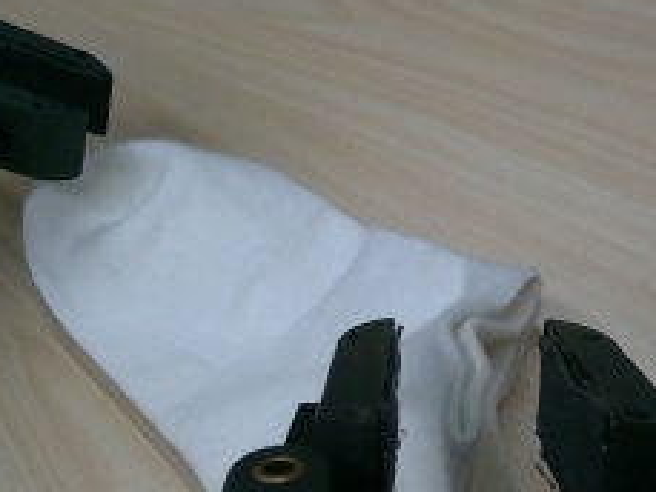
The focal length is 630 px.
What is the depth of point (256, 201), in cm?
18.8
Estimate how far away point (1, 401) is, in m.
0.188
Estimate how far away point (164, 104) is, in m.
0.249
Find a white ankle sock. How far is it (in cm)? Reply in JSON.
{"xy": [207, 273], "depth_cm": 18.3}
